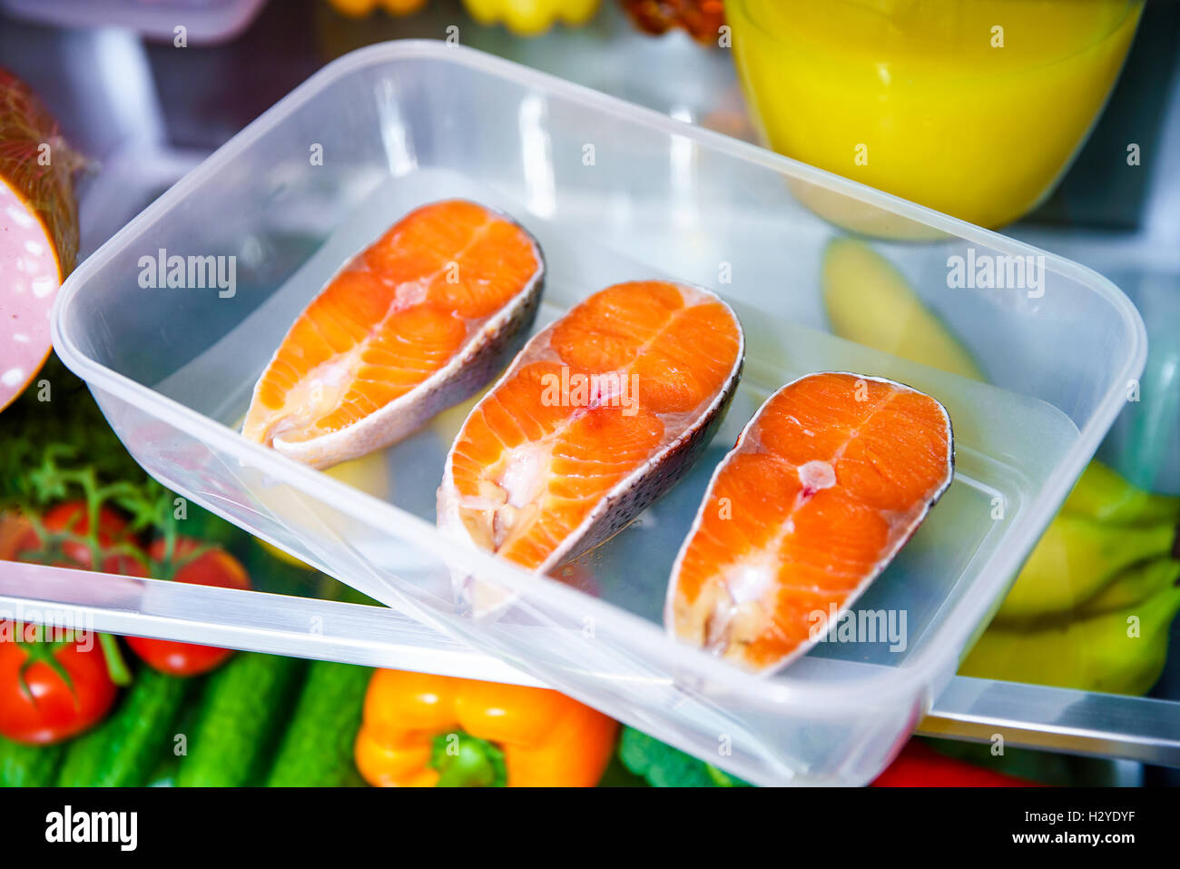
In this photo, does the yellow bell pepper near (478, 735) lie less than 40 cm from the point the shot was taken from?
no
